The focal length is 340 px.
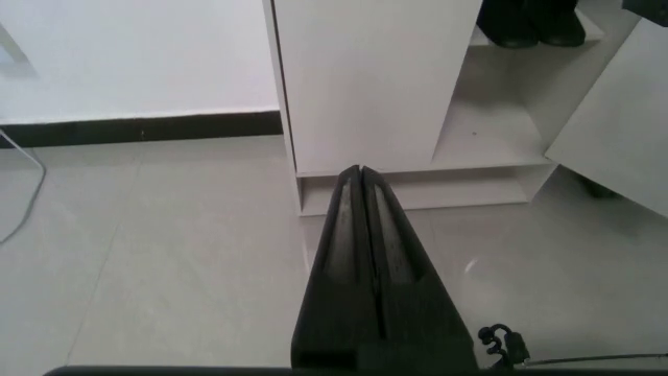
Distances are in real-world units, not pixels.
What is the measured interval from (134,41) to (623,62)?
754 mm

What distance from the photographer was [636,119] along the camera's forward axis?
45.9 cm

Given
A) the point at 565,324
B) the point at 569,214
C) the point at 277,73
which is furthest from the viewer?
the point at 569,214

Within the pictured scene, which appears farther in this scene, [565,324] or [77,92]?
[77,92]

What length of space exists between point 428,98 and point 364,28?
13.5 cm

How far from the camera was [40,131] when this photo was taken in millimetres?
727

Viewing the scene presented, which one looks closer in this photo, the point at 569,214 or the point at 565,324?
the point at 565,324

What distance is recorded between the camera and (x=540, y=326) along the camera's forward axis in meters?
0.542

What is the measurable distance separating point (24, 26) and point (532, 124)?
0.896 meters

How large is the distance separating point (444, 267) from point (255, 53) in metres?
0.525

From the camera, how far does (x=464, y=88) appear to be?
2.202ft

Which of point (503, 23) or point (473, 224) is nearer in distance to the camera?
point (503, 23)

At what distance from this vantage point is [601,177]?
1.756ft

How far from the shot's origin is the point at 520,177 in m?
0.668

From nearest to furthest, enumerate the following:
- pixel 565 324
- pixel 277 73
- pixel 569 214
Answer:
1. pixel 277 73
2. pixel 565 324
3. pixel 569 214

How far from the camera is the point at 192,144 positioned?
30.07 inches

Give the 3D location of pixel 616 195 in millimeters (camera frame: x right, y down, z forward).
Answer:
(587, 4, 693)

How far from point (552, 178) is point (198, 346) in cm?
75.1

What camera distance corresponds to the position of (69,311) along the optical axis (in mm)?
547

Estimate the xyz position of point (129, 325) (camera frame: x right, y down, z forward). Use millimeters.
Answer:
(-316, 207, 534)

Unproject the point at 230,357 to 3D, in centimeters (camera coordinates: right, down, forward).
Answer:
(-15.0, 24.4, 50.7)

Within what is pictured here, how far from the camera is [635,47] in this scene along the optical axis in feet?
1.344

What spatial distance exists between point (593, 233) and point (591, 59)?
34.7 cm
